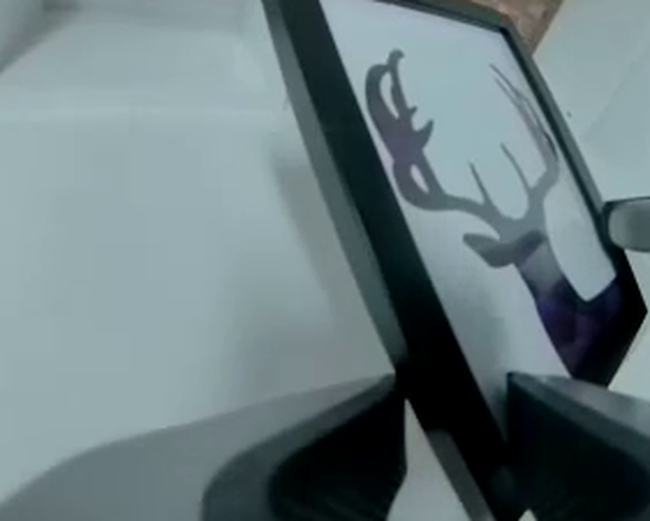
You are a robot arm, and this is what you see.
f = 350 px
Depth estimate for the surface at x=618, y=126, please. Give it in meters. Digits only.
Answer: 0.532
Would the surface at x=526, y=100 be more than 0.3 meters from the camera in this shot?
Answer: no
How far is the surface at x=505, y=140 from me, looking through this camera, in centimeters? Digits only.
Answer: 11.7
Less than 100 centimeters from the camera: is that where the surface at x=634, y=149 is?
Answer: yes
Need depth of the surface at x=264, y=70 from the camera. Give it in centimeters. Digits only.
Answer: 34.0
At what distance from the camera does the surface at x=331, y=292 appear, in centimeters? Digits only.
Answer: 21.4
